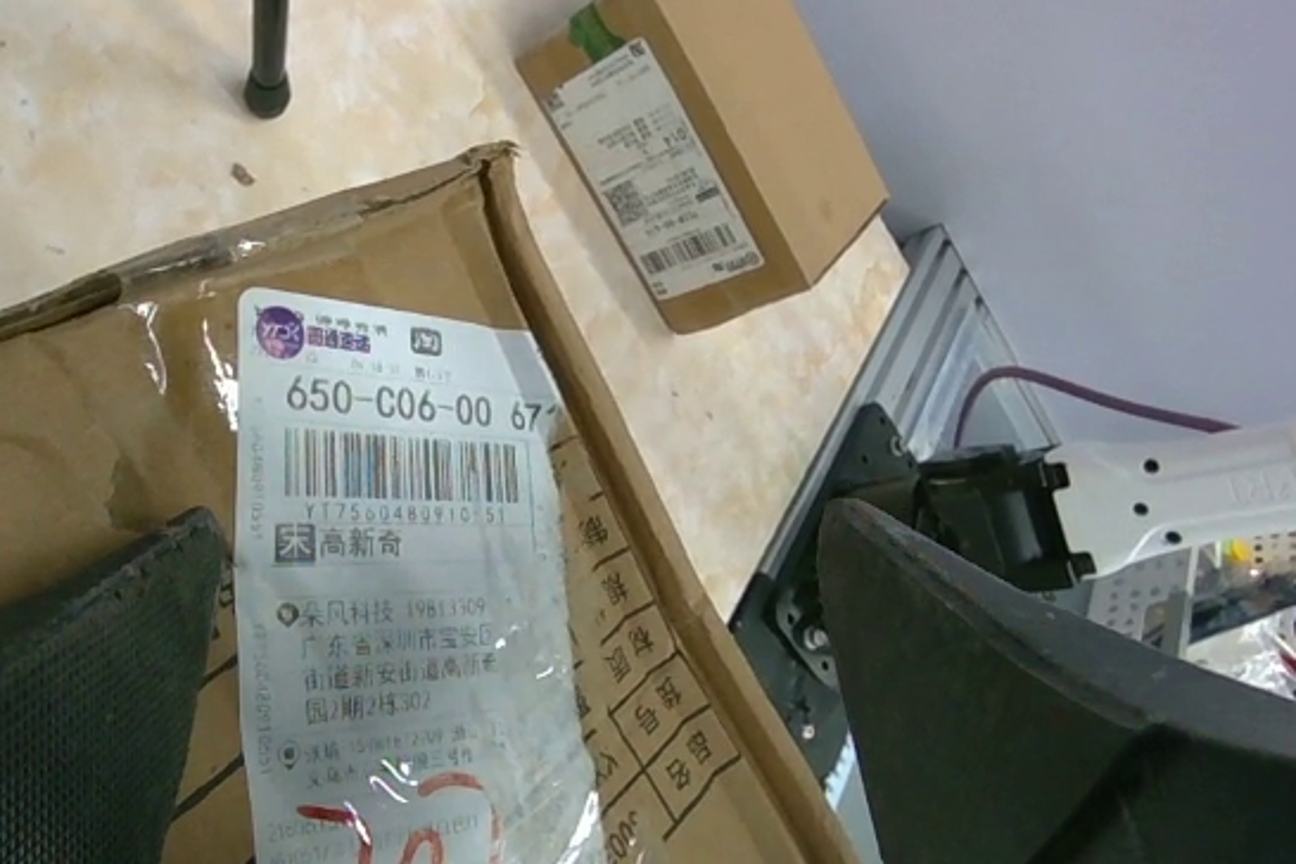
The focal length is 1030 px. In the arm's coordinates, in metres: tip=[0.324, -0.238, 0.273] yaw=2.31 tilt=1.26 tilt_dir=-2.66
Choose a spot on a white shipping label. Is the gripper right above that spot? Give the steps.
White shipping label: pixel (613, 108)
Going straight down, the gripper lands at: (410, 551)
Gap right in the picture ≈ 0.230 m
Gap up in the picture ≈ 0.271 m
Picture right, in the arm's axes = (cos(yaw), sin(yaw)) = (cos(2.31), sin(2.31)) = (-0.674, 0.739)
Picture up, in the arm's axes = (-sin(yaw), cos(yaw)) = (-0.739, -0.674)
Move = gap right × picture right + gap up × picture up = 0.230 × (-0.674, 0.739) + 0.271 × (-0.739, -0.674) = (-0.355, -0.013) m
New position = tip + move = (0.324, -0.238) + (-0.355, -0.013) = (-0.031, -0.251) m
Distance to move = √((-0.355)² + (-0.013)²) = 0.355 m
Lined up (within 0.02 m)? 0.355 ≥ 0.02, so no
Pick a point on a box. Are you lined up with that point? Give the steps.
Box: pixel (684, 86)
Going straight down, the gripper lands at: (410, 551)
Gap right in the picture ≈ 0.237 m
Gap up in the picture ≈ 0.264 m
Picture right, in the arm's axes = (cos(yaw), sin(yaw)) = (cos(2.31), sin(2.31)) = (-0.674, 0.739)
Picture up, in the arm's axes = (-sin(yaw), cos(yaw)) = (-0.739, -0.674)
Move = gap right × picture right + gap up × picture up = 0.237 × (-0.674, 0.739) + 0.264 × (-0.739, -0.674) = (-0.355, -0.003) m
New position = tip + move = (0.324, -0.238) + (-0.355, -0.003) = (-0.031, -0.241) m
Distance to move = √((-0.355)² + (-0.003)²) = 0.355 m
Lined up (within 0.02 m)? 0.355 ≥ 0.02, so no
